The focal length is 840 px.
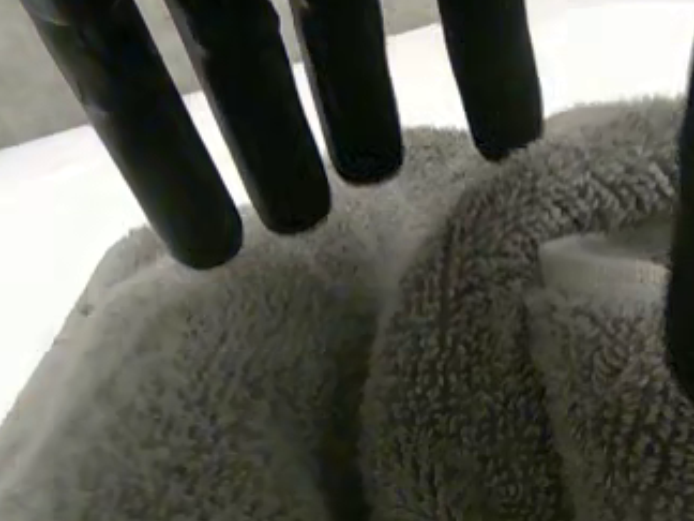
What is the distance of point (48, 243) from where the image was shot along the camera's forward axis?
45.9 centimetres

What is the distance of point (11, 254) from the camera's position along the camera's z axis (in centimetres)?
45.8

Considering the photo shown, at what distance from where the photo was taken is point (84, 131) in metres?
0.695

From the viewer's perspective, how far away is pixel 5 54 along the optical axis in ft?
2.239

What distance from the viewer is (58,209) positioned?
1.678ft

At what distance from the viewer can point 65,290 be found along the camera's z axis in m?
0.393

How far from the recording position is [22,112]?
27.44 inches

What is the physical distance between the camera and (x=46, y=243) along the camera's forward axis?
46.0cm

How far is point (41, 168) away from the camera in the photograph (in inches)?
24.12
